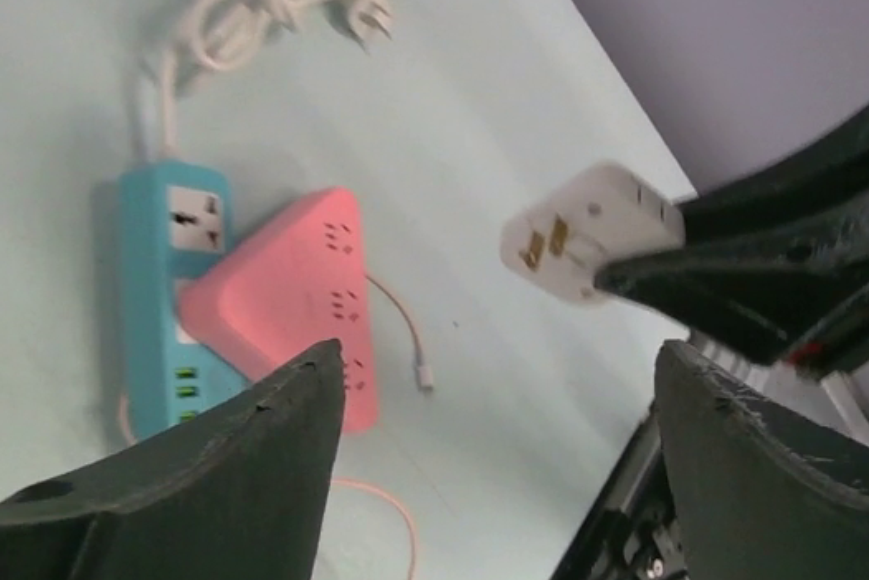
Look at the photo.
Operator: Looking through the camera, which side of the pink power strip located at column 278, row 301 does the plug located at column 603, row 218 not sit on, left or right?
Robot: Left
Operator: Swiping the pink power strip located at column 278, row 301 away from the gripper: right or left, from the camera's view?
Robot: Left
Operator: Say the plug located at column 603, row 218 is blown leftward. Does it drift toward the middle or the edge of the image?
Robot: The middle
